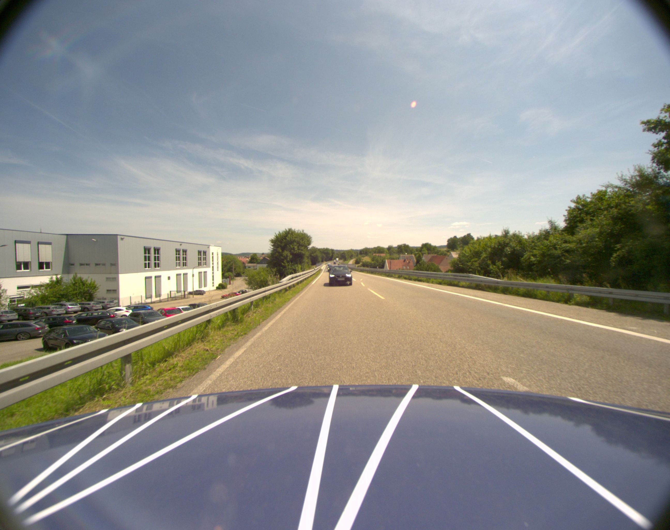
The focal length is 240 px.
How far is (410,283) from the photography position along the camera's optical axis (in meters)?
20.0

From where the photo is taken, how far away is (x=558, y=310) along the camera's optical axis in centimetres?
857

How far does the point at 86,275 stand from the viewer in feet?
156

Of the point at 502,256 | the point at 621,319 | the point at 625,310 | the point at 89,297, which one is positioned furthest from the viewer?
the point at 89,297

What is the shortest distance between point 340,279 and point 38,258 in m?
59.0

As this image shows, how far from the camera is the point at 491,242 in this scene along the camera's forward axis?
89.3 feet

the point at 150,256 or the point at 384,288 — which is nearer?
the point at 384,288

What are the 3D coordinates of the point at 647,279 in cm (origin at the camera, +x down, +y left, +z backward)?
(51, -1354, -1024)

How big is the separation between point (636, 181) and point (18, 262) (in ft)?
242

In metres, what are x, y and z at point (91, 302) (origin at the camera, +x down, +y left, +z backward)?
(5.52, 38.71, -37.22)

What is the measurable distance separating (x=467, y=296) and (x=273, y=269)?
121 ft

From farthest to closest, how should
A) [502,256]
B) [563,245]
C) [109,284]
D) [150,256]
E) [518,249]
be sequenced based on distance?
[150,256] → [109,284] → [502,256] → [518,249] → [563,245]

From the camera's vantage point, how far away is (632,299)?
7570mm

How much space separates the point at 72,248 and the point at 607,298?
242ft

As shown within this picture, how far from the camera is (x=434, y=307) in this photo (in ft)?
28.5

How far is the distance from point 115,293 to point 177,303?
11955 millimetres

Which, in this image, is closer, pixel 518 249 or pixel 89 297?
pixel 518 249

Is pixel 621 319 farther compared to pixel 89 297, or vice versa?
pixel 89 297

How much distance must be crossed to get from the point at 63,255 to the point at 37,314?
24.7 meters

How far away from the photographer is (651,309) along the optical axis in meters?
7.26

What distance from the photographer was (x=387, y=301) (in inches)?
416

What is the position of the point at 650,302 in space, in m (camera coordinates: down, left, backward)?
(1.07, -9.51, -7.12)

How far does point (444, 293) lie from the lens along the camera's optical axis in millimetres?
13116
